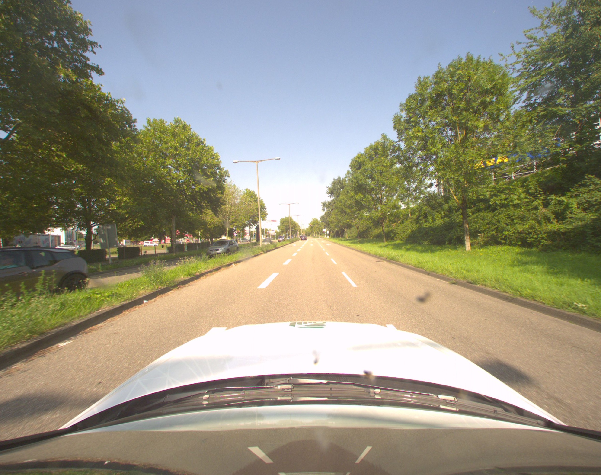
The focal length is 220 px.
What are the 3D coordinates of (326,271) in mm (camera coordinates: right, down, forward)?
(965, 1576, 10111)

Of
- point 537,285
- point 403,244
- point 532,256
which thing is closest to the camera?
point 537,285

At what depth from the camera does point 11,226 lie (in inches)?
763

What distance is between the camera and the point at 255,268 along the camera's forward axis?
11.5m

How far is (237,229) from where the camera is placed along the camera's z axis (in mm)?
51170

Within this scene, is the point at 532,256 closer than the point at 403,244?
Yes

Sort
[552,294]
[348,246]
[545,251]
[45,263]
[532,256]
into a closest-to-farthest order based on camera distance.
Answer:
[552,294] → [45,263] → [532,256] → [545,251] → [348,246]

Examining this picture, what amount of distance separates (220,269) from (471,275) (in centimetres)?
1013

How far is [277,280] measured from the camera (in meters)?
8.33

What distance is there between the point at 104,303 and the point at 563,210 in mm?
19315

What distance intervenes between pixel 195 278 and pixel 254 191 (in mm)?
45832

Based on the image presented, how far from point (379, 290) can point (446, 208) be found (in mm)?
20105

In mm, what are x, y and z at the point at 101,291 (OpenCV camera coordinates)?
(-4661, 1255, 5148)

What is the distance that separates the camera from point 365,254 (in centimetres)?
1903

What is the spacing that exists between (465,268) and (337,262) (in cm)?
675

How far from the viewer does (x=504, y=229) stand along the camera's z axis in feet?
41.9

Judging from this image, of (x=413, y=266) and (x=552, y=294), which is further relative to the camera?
(x=413, y=266)

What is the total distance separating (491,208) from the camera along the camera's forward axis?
1796cm

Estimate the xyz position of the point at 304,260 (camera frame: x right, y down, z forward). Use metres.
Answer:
(-0.01, 1.61, 15.01)

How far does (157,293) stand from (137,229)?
84.7 ft

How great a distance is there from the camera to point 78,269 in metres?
6.73

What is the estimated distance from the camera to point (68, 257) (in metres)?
6.85

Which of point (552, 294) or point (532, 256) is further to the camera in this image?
point (532, 256)
